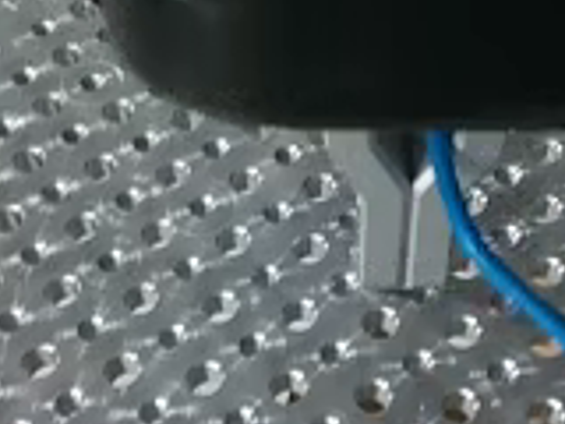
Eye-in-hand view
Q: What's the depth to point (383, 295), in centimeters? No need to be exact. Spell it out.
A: twenty-seven centimetres
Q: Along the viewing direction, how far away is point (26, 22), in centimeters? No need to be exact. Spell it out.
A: thirty-three centimetres
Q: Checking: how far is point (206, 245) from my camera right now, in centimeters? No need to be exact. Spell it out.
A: twenty-eight centimetres
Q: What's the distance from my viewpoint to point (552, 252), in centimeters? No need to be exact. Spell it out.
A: twenty-seven centimetres
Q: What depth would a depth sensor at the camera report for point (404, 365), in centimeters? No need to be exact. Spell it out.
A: twenty-six centimetres
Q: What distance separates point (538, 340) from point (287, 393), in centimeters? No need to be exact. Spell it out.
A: six centimetres
